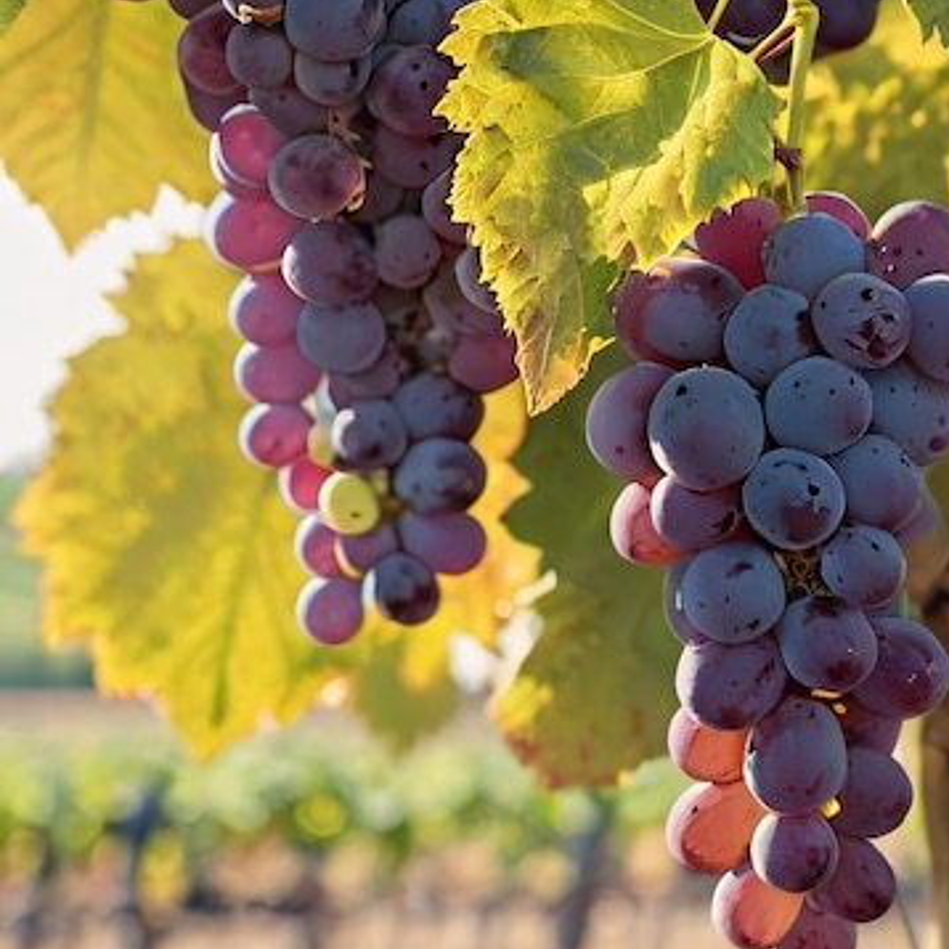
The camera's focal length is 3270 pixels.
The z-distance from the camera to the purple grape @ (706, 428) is 46 cm.
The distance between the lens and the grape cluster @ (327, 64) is 51 cm.
